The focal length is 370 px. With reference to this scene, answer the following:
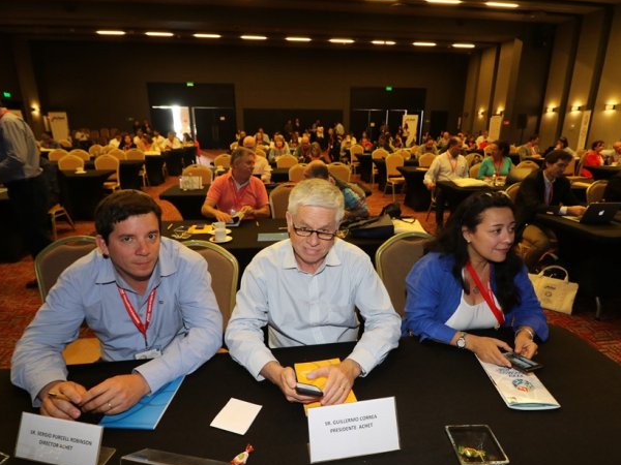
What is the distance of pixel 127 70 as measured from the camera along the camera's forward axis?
15.9 m

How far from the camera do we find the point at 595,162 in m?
8.90

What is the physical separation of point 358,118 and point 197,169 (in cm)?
1332

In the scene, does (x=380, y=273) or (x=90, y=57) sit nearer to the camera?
(x=380, y=273)

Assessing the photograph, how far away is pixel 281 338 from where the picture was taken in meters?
1.65

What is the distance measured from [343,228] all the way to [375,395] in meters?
2.13

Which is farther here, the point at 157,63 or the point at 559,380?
the point at 157,63

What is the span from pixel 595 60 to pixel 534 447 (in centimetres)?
1392

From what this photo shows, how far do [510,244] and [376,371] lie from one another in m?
0.87

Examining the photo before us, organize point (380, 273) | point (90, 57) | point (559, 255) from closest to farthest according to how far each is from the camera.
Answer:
point (380, 273), point (559, 255), point (90, 57)

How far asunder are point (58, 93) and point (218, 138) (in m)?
6.58

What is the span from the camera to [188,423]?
3.32 feet

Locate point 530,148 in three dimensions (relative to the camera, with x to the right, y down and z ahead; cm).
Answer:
(631, -241, 1053)

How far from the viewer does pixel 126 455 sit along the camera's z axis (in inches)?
35.5

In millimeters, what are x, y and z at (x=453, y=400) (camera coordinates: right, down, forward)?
(423, 496, 1076)

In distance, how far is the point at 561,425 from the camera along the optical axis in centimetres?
98

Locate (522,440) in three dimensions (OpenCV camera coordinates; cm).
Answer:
(55, 54, 93)

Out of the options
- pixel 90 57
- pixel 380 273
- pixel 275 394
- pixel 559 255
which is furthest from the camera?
pixel 90 57

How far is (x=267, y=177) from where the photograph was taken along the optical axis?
6.15 metres

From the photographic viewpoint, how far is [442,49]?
15767 mm

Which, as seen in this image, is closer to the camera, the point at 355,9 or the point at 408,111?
the point at 355,9

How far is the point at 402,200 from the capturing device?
8385 mm

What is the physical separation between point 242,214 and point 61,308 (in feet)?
6.73
